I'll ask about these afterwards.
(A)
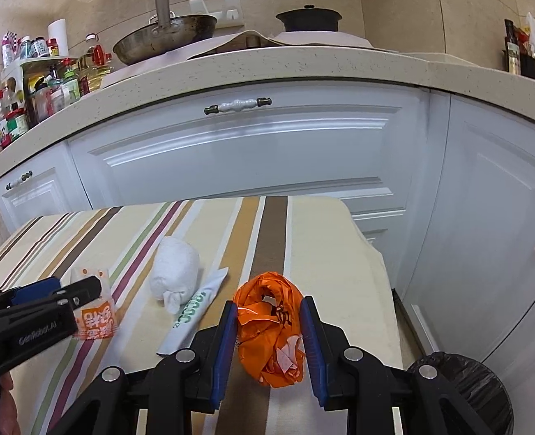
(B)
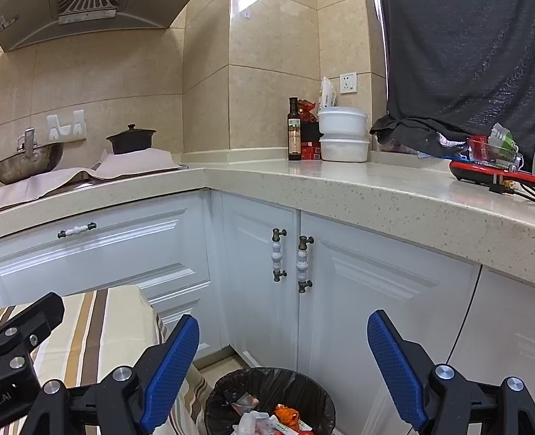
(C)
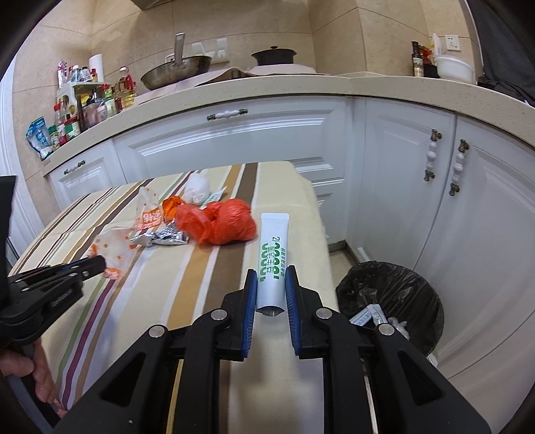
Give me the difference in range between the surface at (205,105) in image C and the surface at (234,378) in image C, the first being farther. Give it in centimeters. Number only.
39.7
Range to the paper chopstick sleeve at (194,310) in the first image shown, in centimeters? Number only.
17.8
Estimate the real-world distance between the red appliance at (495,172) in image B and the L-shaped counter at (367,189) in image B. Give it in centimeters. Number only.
33.8
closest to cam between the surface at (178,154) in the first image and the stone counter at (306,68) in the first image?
stone counter at (306,68) in the first image
